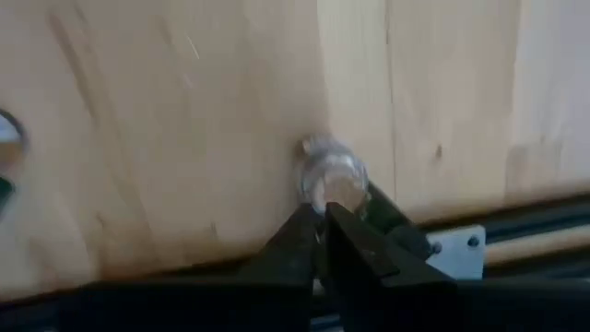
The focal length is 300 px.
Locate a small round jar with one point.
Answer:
(331, 178)

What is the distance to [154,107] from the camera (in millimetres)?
194

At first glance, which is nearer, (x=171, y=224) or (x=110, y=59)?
(x=110, y=59)

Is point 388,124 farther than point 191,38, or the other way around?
point 388,124

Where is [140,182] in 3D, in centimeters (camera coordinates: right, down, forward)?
(-10.7, 1.1, 20.6)

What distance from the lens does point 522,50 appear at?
0.698 feet

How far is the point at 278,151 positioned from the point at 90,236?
14.9 centimetres

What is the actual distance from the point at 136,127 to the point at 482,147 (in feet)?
0.829

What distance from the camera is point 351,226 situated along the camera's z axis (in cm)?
8.5

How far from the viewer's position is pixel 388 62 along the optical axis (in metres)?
0.204

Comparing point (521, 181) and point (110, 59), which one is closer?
point (110, 59)

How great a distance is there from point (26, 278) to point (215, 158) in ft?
0.544

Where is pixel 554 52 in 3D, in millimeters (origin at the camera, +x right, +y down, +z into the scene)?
(190, -84, 216)

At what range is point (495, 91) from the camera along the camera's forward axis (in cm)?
21.9

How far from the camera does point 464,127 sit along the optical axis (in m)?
0.224

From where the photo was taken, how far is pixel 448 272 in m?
0.229

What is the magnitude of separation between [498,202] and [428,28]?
0.153 metres

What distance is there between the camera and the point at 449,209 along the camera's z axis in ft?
0.794
